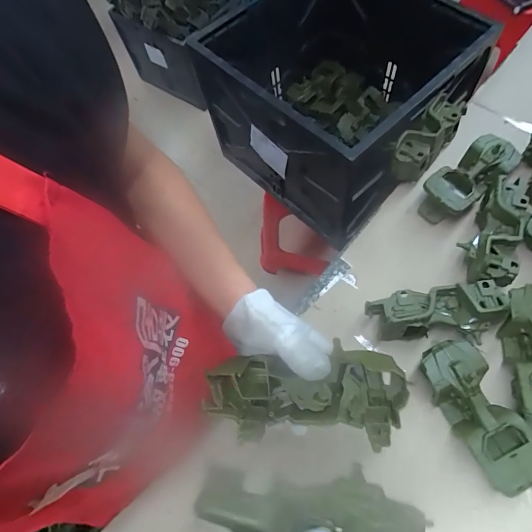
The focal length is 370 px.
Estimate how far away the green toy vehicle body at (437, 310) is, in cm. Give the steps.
Edge pixels: (365, 314), (508, 297)
Real span ≈ 20.4 cm
Apparent span = √((508 - 365)² + (314 - 297)²) = 144 px
Distance = focal length · real span / apparent span = 370 · 20.4 / 144 = 52.4 cm
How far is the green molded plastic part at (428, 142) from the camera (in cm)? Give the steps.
Edge pixels: (463, 98), (396, 178)
Real span ≈ 18.8 cm
Apparent span = √((463 - 396)² + (178 - 98)²) = 104 px
Distance = focal length · real span / apparent span = 370 · 18.8 / 104 = 66.9 cm
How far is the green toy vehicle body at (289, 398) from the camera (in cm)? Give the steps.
Edge pixels: (207, 380), (408, 399)
Real span ≈ 18.7 cm
Apparent span = √((408 - 207)² + (399 - 380)²) = 202 px
Distance = focal length · real span / apparent span = 370 · 18.7 / 202 = 34.3 cm
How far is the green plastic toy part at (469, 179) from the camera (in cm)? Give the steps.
Edge pixels: (423, 218), (508, 141)
Real span ≈ 19.3 cm
Apparent span = √((508 - 423)² + (218 - 141)²) = 115 px
Distance = focal length · real span / apparent span = 370 · 19.3 / 115 = 62.1 cm
